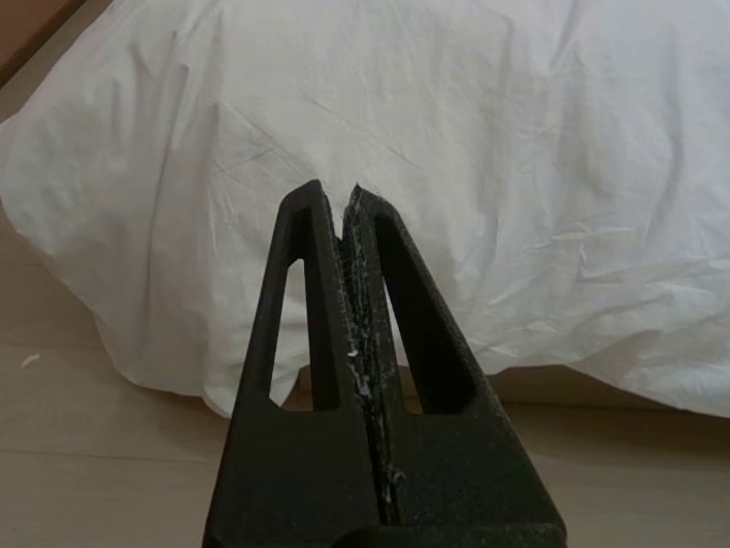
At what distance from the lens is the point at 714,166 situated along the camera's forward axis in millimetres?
624

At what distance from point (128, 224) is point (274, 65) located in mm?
239

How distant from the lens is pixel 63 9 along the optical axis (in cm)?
204.1

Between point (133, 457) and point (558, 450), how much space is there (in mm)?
579

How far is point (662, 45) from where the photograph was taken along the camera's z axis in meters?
0.626

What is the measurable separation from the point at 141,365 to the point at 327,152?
439 millimetres

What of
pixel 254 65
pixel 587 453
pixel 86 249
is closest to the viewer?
pixel 254 65

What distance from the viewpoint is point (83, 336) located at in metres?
1.023

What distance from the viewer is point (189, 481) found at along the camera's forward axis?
855 millimetres

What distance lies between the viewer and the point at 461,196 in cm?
63.5

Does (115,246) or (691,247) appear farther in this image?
(115,246)

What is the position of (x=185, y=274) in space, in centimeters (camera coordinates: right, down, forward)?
(-18.8, 0.0, 67.5)

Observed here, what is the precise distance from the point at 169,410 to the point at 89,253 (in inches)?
11.82

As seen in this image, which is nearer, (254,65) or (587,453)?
(254,65)

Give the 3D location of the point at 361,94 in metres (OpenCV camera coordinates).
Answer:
(-0.005, -0.168, 0.619)

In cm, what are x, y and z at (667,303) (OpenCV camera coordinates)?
(27.2, 2.6, 63.9)

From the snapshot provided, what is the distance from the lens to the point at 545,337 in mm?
678

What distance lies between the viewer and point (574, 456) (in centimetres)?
95.4

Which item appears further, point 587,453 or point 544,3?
point 587,453

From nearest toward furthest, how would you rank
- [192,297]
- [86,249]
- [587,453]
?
1. [192,297]
2. [86,249]
3. [587,453]

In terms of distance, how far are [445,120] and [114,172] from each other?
343 millimetres

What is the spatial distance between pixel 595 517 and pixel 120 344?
64.9cm

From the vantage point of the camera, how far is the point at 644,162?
0.621 meters
